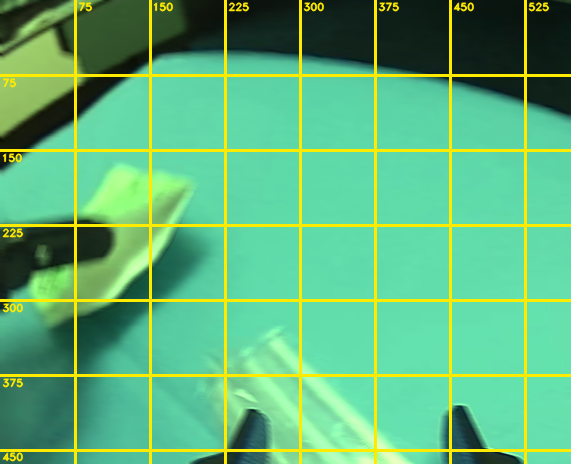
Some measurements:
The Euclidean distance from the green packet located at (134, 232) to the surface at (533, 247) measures seven inches.
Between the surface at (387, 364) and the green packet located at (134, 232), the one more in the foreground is the surface at (387, 364).
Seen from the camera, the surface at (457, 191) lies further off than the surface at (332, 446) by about three inches.
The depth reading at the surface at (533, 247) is seven inches.
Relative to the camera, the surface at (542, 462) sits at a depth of four inches.
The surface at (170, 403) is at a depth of six inches.
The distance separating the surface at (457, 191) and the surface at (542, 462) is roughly six inches.
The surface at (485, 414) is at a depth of five inches.
